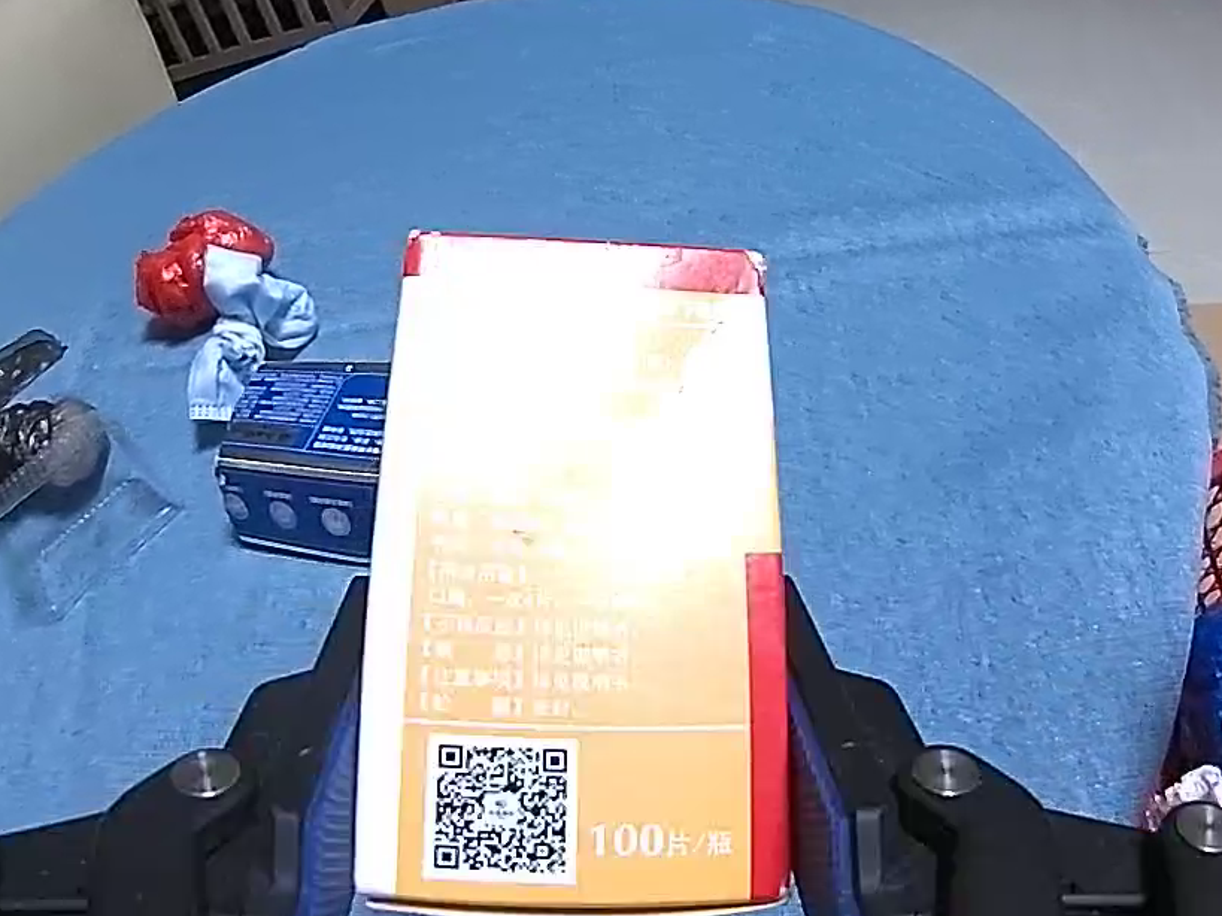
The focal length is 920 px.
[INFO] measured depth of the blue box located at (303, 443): 321 mm
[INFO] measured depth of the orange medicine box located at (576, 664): 91 mm
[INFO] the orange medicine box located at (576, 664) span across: 44 mm
